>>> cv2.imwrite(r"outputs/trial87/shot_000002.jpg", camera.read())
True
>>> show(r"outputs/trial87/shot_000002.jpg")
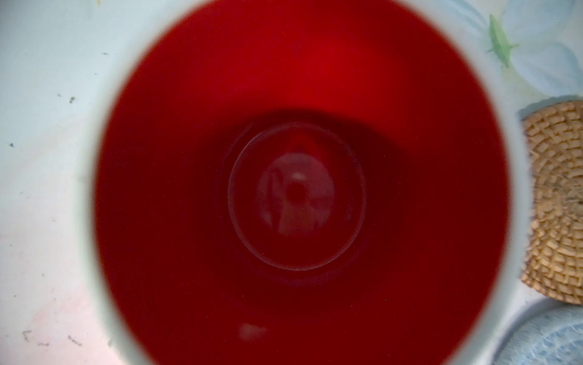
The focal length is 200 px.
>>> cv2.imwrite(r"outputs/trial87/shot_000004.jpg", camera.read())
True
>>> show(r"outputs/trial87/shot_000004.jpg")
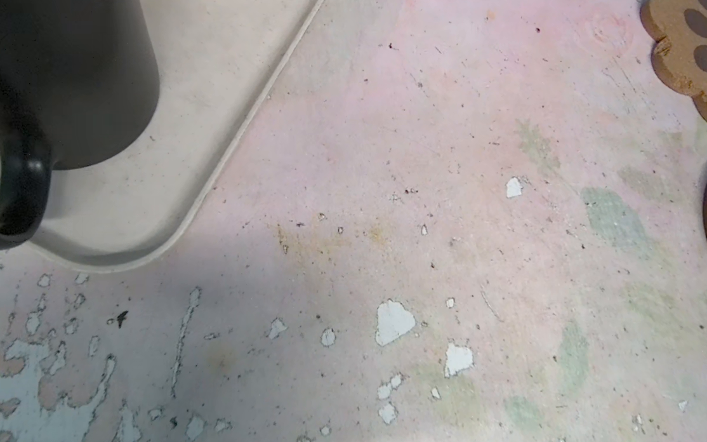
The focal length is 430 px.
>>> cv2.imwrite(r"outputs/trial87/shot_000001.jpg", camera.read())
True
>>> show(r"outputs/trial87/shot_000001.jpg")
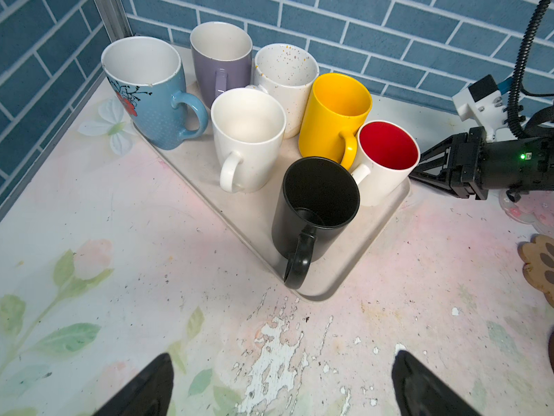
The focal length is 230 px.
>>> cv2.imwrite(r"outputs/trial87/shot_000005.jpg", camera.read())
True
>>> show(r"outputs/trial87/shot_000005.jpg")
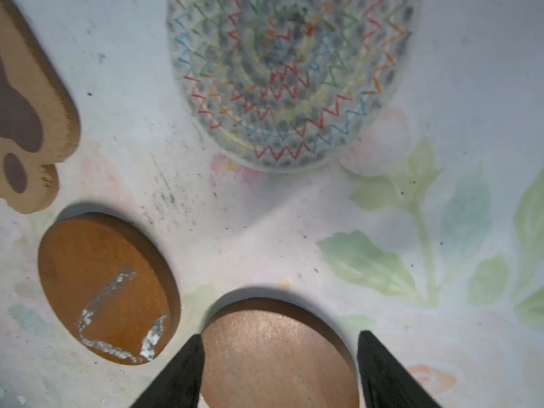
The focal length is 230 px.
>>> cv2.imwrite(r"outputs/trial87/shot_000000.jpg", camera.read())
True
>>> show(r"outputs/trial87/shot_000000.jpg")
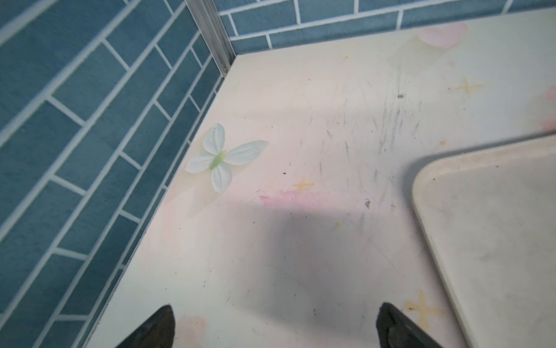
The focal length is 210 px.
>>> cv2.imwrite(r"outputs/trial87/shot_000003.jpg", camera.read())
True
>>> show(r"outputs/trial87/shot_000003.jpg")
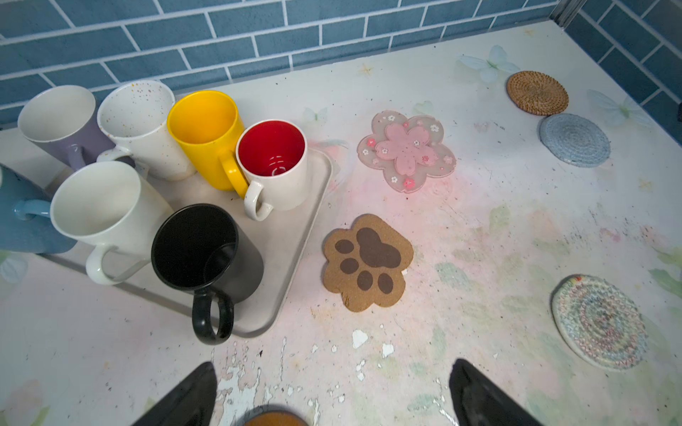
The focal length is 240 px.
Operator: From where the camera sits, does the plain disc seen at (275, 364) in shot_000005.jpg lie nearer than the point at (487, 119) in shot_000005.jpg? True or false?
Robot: False
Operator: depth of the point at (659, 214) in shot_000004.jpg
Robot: The point at (659, 214) in shot_000004.jpg sits about 25.8 centimetres away.
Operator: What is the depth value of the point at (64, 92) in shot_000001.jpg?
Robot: 41.8 centimetres.
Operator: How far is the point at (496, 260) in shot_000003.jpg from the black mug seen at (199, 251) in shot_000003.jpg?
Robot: Approximately 38.8 centimetres.
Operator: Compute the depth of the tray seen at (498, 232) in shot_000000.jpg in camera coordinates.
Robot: It's about 15.6 centimetres away.
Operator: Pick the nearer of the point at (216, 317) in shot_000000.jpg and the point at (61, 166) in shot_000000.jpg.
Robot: The point at (216, 317) in shot_000000.jpg sits closer.
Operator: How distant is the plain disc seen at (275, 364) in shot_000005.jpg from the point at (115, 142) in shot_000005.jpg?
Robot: Just about 15.9 centimetres.
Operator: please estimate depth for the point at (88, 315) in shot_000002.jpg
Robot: The depth is 12.8 centimetres.
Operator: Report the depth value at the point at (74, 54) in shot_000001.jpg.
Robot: That's 42.7 centimetres.
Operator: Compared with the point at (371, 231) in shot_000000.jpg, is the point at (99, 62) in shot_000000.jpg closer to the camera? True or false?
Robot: False
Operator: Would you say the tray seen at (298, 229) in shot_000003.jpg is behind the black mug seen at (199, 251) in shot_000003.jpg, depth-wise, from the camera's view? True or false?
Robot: True
